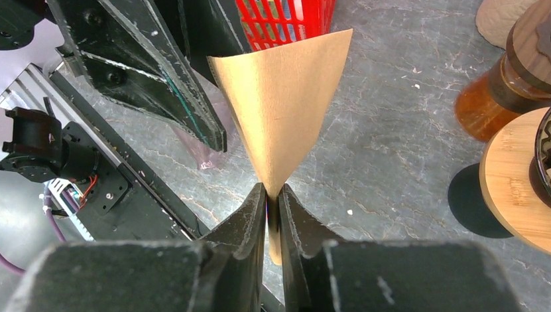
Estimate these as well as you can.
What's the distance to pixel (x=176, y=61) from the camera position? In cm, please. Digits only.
11.6
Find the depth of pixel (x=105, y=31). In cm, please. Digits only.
13.3
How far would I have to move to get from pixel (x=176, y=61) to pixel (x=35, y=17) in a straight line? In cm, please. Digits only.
14.8
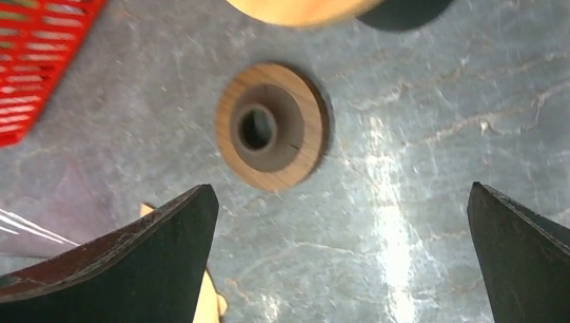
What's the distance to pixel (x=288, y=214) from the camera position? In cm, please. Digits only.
37.5
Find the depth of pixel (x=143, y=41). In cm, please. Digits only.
43.6
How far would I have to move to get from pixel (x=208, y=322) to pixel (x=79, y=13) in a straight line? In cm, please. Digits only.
30.7
